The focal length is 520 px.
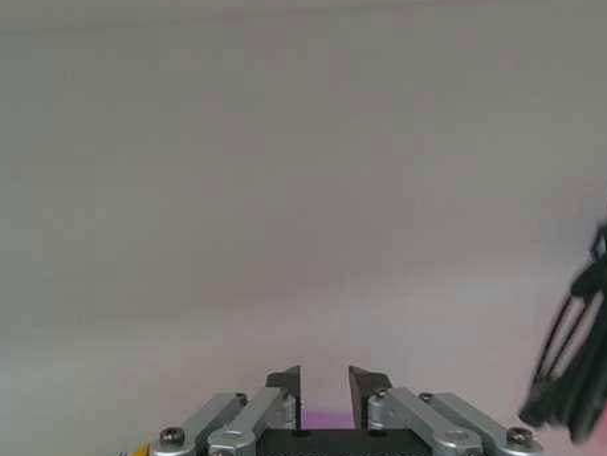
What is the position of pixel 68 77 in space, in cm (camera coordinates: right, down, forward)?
(-16.0, -10.2, 36.1)

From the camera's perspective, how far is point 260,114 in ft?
1.277

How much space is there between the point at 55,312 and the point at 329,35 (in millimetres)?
288

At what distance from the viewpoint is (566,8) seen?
1.395 ft

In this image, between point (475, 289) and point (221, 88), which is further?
point (475, 289)

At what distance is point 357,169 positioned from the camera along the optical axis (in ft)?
1.334

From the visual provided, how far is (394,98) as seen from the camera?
0.409 metres

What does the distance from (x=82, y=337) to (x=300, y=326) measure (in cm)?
16.3

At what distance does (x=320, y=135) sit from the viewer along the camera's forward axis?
0.399 meters

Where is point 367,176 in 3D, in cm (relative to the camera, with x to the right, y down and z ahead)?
(5.1, -3.9, 40.9)

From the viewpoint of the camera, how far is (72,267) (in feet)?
1.223

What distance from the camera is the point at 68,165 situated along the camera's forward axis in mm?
365

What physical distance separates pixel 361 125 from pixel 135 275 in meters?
0.204

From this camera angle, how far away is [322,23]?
396 mm

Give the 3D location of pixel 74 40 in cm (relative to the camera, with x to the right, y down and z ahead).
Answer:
(-15.5, -12.7, 36.0)

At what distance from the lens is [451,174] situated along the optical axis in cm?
42.2

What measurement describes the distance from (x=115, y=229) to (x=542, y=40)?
36.5 centimetres

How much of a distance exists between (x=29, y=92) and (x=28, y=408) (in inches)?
8.90

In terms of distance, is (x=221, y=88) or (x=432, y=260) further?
(x=432, y=260)

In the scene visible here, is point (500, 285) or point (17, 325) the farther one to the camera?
point (500, 285)

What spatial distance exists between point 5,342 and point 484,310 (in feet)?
1.213
